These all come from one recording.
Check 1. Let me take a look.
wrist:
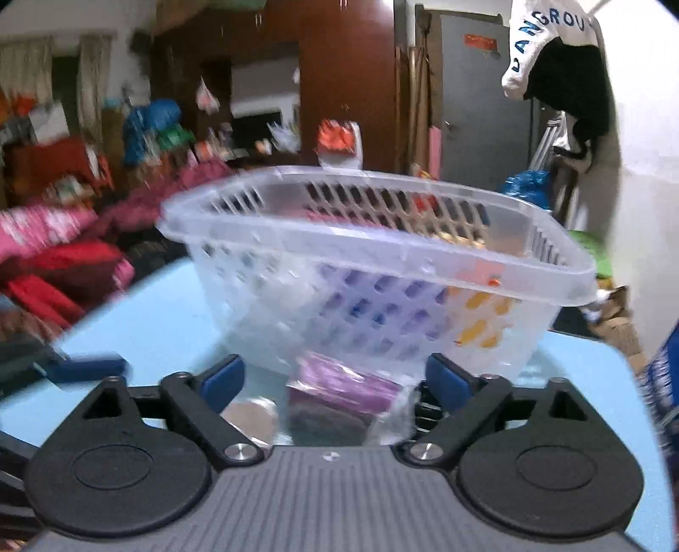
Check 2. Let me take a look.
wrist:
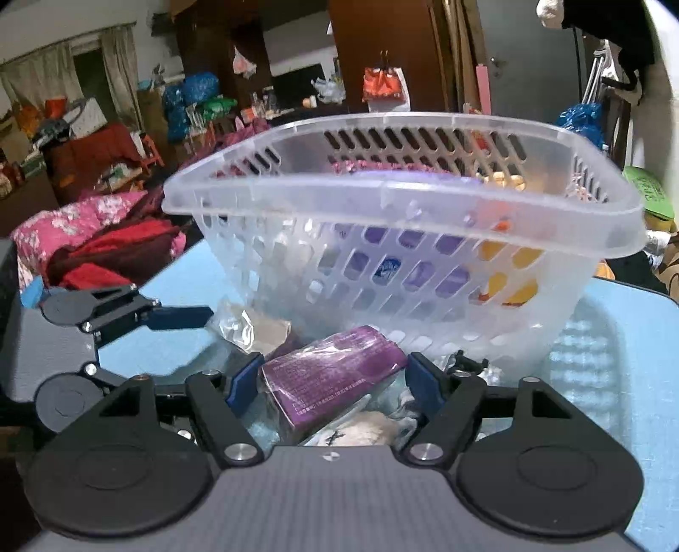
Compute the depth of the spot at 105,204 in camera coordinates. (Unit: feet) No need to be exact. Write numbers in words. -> Five feet
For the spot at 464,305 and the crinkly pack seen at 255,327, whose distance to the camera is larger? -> The crinkly pack seen at 255,327
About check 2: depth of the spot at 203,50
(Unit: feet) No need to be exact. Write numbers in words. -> Eight feet
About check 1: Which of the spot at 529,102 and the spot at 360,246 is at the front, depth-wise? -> The spot at 360,246
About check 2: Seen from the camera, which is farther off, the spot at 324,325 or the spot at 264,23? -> The spot at 264,23
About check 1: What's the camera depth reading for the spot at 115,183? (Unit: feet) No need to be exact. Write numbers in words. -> Nine feet
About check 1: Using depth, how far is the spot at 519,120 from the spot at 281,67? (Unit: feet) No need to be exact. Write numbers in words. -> Seven feet
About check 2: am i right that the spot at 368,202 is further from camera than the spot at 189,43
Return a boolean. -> False
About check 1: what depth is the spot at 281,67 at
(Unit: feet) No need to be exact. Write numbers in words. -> Eight feet
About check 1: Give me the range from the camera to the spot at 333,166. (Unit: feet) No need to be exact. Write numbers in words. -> Eight feet
